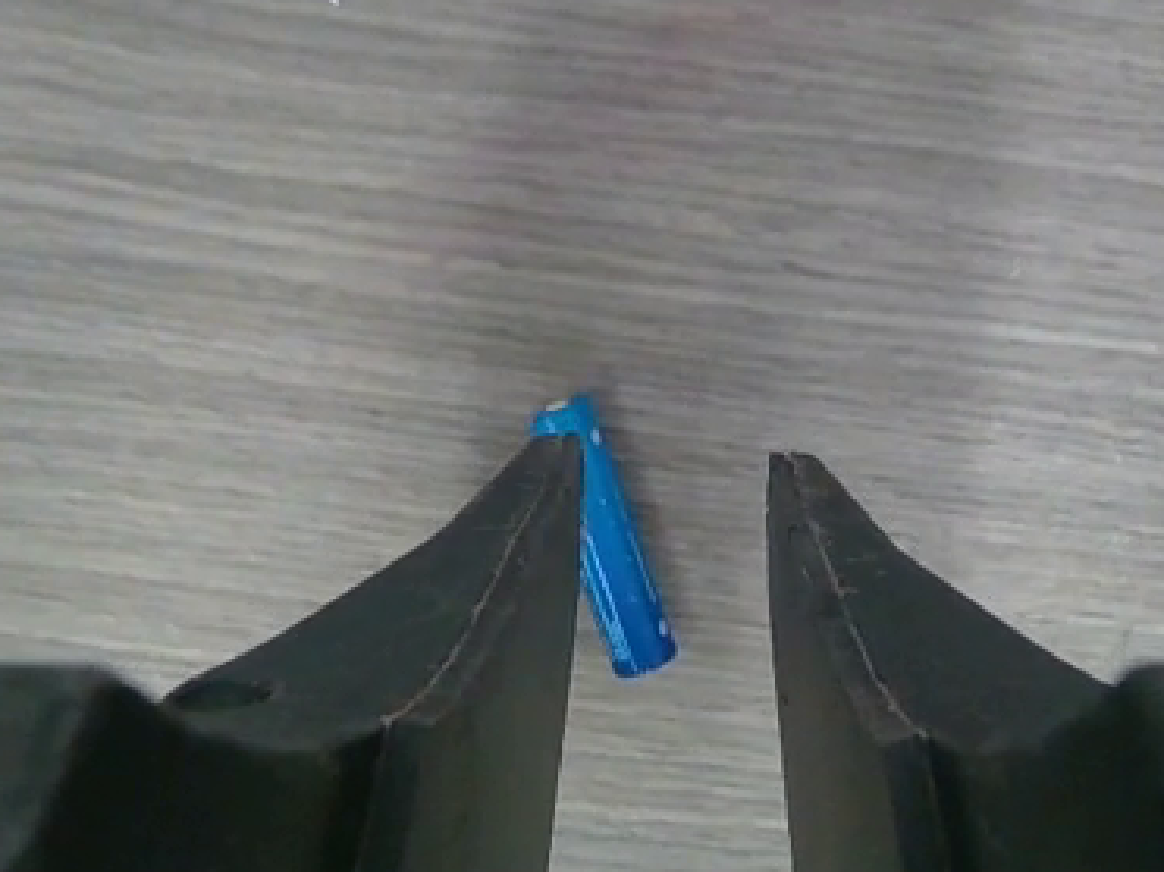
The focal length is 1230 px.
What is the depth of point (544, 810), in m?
0.12
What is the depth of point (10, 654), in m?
0.19
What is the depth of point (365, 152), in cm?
18.7
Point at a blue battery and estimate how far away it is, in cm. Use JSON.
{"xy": [619, 588], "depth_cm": 18.3}
